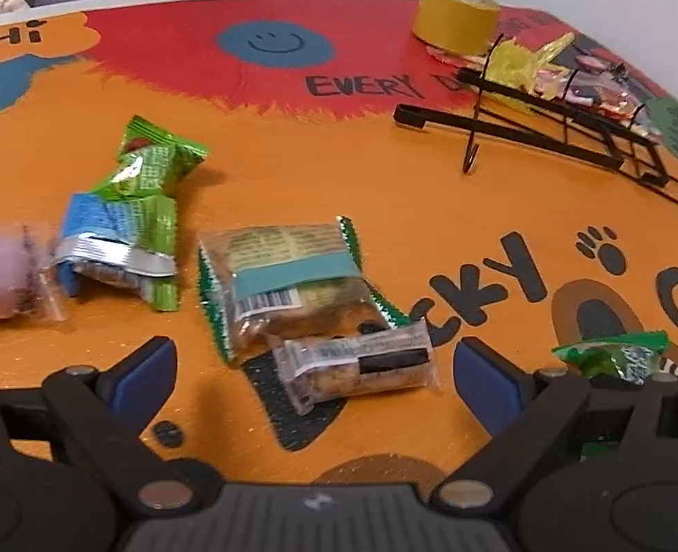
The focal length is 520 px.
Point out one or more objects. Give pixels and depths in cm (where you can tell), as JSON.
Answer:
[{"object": "teal band", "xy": [287, 283]}, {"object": "yellow tape roll", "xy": [456, 17], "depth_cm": 41.7}, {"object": "green packet", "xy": [153, 159], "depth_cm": 21.6}, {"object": "black wire rack", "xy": [563, 124]}, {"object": "small clear-wrapped bar", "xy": [356, 366]}, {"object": "blue-and-green packet", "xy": [118, 245], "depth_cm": 18.5}]

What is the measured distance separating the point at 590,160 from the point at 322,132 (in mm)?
212

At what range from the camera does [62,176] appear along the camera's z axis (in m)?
0.24

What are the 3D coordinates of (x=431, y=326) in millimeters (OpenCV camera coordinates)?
(42, 23, 228)

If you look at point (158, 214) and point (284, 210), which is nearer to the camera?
point (158, 214)

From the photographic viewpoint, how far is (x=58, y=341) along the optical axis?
0.589 feet

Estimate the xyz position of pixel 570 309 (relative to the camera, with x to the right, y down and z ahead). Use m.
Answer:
(0.123, 0.020, 0.255)

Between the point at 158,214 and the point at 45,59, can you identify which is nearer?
the point at 158,214

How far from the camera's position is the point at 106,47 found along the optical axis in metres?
0.33

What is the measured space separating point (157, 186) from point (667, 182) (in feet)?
1.29

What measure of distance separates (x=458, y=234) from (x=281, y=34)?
0.796ft

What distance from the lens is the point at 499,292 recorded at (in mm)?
252

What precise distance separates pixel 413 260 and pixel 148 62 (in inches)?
9.19

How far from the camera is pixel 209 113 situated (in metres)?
0.30

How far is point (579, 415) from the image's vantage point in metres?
0.09

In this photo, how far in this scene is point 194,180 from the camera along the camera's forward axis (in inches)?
10.05

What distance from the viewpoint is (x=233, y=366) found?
0.635 ft

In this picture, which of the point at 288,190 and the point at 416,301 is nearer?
the point at 416,301
